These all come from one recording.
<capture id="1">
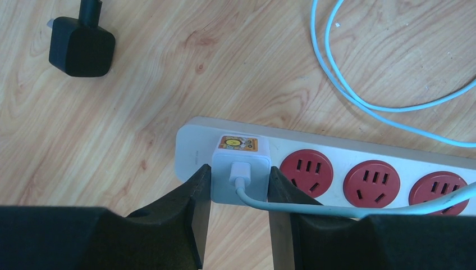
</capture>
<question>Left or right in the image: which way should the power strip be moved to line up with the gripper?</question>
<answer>right</answer>
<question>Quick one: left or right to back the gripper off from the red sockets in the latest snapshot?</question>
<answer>left</answer>
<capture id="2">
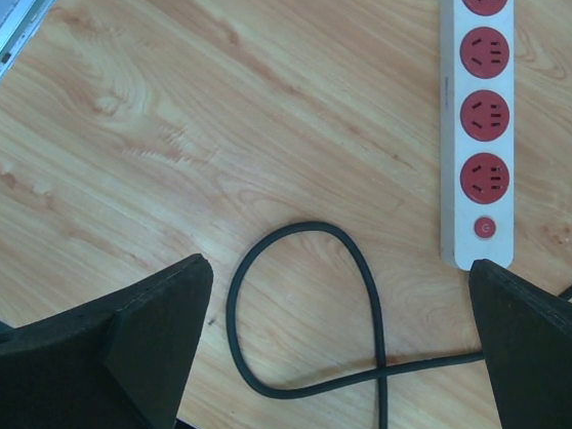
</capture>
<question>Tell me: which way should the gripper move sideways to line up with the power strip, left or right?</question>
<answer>right</answer>
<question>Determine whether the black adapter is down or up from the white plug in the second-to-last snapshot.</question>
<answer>up</answer>
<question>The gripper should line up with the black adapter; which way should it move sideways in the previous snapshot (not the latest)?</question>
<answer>left</answer>
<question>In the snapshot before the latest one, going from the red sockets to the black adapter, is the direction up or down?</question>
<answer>up</answer>
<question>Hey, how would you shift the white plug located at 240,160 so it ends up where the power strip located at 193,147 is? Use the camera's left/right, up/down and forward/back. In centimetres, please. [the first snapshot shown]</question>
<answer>left 3.3 / up 0.5 / forward 3.8</answer>
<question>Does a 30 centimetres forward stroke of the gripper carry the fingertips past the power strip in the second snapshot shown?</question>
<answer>Yes</answer>
